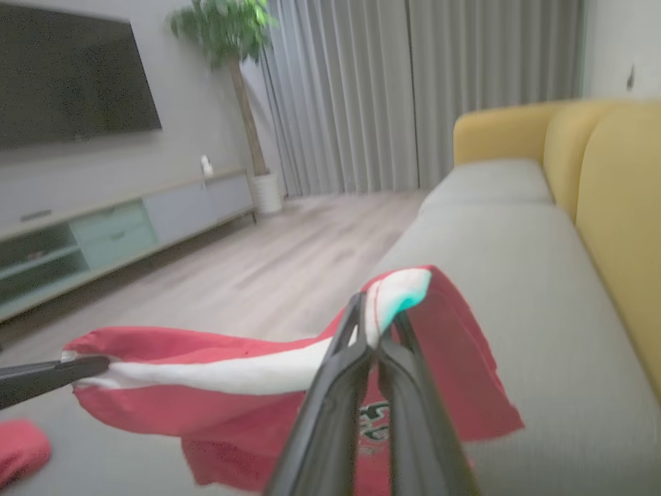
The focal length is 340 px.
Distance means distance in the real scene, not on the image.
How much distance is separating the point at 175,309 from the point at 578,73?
3500mm

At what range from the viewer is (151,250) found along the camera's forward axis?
237.9cm

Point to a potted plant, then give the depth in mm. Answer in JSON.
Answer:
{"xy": [222, 27], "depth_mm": 3020}

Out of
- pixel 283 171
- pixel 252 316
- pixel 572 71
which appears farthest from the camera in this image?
pixel 283 171

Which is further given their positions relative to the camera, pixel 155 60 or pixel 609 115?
pixel 155 60

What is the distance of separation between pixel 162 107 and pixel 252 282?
184.1cm

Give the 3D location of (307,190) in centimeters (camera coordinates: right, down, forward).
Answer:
(-27.2, -69.5, 426.2)

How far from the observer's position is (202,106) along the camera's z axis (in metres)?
3.243

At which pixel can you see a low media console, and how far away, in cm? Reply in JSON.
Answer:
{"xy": [87, 234], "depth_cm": 204.9}

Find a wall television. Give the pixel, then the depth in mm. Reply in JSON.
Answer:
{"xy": [40, 69], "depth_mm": 2110}

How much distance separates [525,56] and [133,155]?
3.282m

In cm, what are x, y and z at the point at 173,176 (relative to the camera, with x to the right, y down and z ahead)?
(-127.5, -58.1, 297.7)

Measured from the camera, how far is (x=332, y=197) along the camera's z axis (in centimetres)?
393.9

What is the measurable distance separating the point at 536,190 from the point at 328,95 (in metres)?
2.827

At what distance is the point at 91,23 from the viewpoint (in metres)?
2.357

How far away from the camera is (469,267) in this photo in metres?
0.789

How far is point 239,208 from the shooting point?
3.106m

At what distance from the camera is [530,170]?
1849mm

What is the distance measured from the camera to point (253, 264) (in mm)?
2233

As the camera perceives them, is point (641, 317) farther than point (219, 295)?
No
